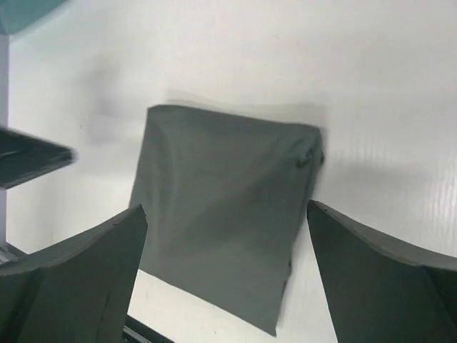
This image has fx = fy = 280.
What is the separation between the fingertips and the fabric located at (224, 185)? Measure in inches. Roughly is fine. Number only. 6
